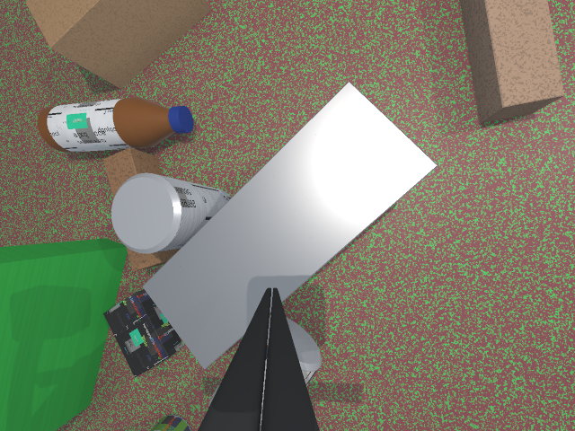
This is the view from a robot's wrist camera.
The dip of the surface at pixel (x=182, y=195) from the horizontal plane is 89°.
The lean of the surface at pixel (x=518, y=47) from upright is 90°.
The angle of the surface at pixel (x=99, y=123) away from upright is 74°.
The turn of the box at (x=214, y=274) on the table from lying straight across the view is 42°.
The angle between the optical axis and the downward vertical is 12°.
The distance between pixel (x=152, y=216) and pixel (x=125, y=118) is 6 inches.
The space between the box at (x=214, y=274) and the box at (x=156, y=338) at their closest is 3 inches.
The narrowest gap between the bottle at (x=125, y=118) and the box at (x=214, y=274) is 5 inches.
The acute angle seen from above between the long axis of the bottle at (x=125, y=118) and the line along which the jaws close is 0°.
